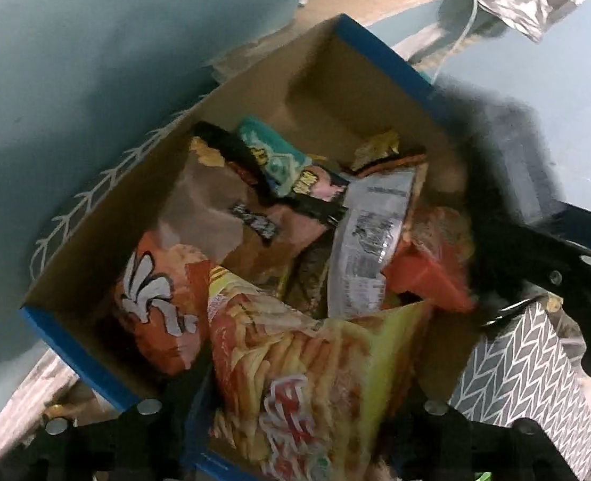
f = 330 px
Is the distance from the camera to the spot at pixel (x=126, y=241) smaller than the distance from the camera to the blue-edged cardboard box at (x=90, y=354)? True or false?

False

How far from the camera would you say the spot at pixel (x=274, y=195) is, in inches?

6.2 in

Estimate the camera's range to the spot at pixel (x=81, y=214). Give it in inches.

8.8 in

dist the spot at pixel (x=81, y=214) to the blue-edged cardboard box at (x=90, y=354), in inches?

5.3 in

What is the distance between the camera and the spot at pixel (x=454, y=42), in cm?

93.4 cm

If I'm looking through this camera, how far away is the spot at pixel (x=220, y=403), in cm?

9.4 cm

